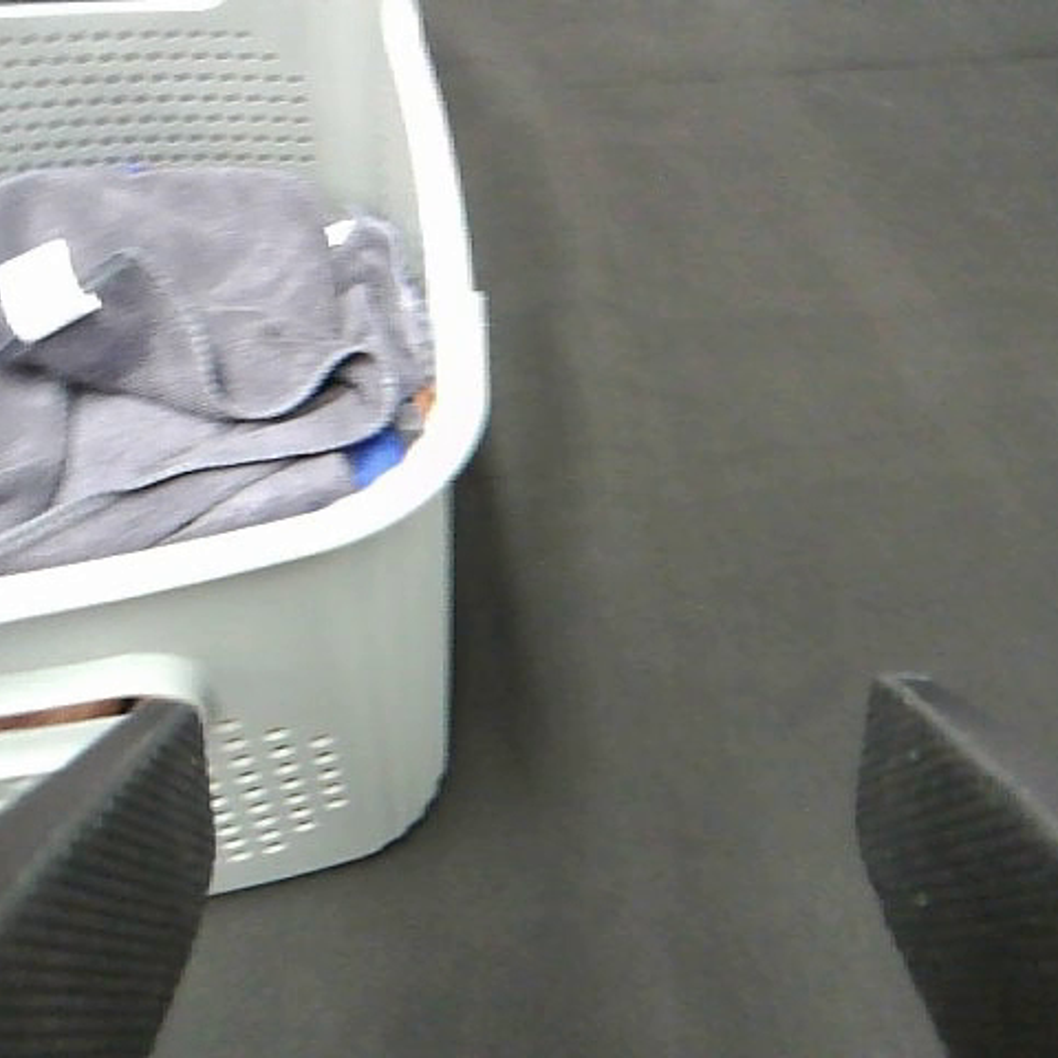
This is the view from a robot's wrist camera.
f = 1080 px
Input: is the small white tag @ (45, 298) over 2 inches wide
True or false?
Output: false
